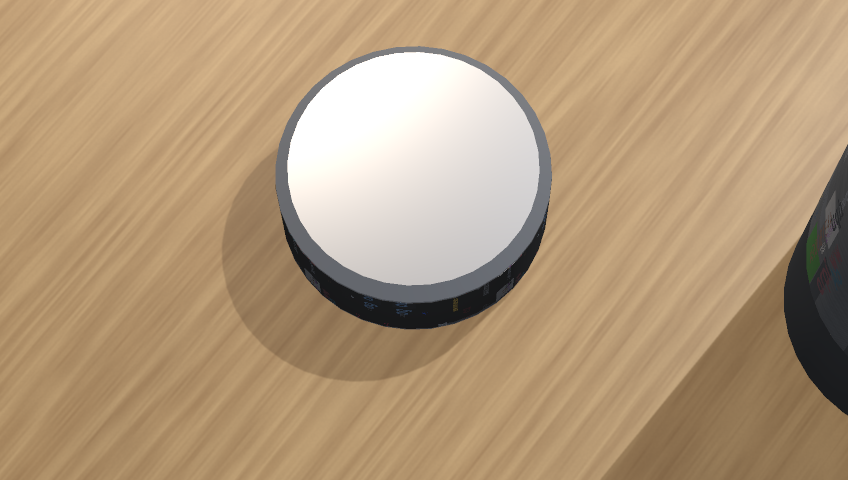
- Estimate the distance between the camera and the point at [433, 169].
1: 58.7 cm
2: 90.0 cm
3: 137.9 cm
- 1
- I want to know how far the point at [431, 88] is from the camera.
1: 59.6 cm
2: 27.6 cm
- 1
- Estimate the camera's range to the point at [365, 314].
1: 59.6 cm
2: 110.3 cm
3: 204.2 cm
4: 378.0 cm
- 1
